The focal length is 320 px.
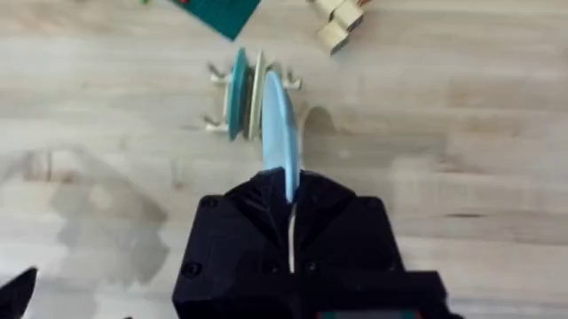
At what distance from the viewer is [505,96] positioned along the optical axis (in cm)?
45.2

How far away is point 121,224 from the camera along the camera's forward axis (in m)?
0.47

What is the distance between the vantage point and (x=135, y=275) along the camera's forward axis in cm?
47.1

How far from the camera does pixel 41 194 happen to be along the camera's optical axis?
48.3cm

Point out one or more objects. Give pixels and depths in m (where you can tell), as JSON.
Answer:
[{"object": "cream plate", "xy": [257, 93]}, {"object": "teal plate", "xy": [239, 96], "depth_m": 0.367}, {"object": "rack", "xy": [217, 127], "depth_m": 0.458}]

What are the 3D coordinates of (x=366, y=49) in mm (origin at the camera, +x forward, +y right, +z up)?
(465, 112, 152)

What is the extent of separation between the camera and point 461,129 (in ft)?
1.49

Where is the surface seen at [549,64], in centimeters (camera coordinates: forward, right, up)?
(45.0, 36.4, 12.7)

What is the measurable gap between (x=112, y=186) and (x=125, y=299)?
0.17 metres

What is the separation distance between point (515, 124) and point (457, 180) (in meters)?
0.11

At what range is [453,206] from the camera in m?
0.45

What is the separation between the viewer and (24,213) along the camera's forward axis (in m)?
0.48

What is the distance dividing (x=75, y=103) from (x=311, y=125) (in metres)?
0.35

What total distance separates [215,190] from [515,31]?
1.574 ft

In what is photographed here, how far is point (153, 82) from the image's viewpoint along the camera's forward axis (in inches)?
18.95

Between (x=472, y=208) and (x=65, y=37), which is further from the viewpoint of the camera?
(x=65, y=37)
